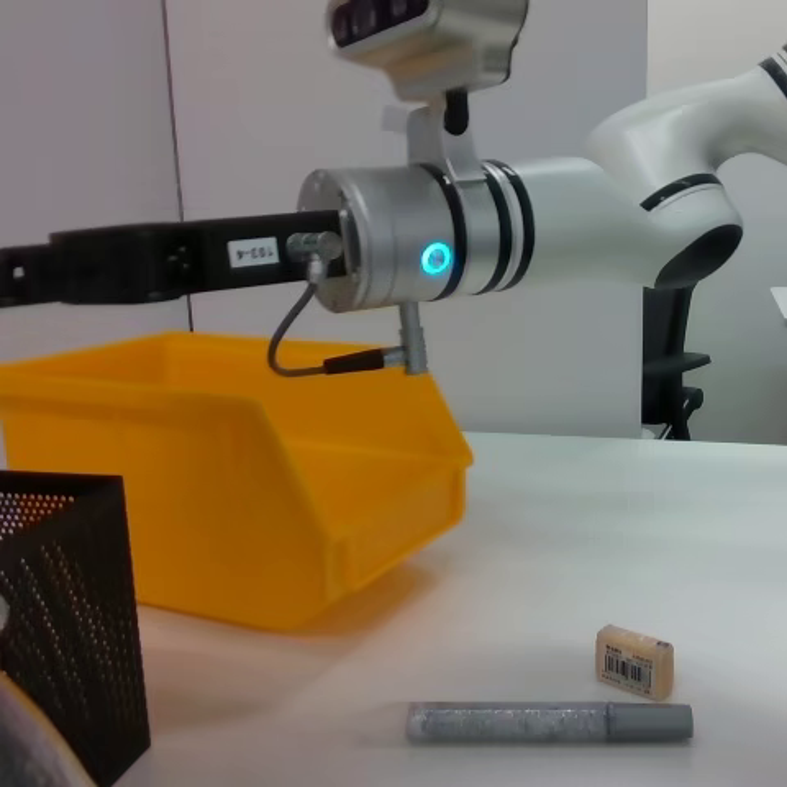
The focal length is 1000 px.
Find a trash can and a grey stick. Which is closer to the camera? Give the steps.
Trash can: at (248, 476), depth ≈ 45.5 cm
Grey stick: at (550, 722), depth ≈ 38.5 cm
Comparison: 38.5 < 45.5
Closer: grey stick
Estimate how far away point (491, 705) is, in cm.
39.5
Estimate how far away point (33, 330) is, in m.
0.693
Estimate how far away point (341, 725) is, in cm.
40.4
